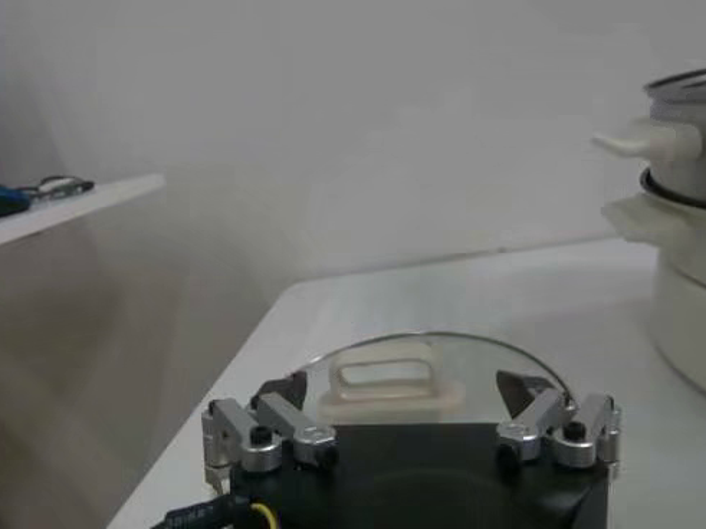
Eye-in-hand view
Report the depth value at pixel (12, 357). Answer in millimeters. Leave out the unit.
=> 944
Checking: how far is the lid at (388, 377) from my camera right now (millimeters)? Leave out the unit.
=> 371
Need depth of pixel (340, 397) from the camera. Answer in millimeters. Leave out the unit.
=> 373
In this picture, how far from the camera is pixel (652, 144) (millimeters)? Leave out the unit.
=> 285
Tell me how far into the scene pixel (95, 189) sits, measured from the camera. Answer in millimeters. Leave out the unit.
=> 613
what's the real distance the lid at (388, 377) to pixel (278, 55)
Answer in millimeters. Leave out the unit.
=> 497
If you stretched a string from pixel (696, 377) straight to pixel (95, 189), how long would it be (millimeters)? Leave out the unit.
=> 664
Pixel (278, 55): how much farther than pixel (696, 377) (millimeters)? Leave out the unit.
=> 344
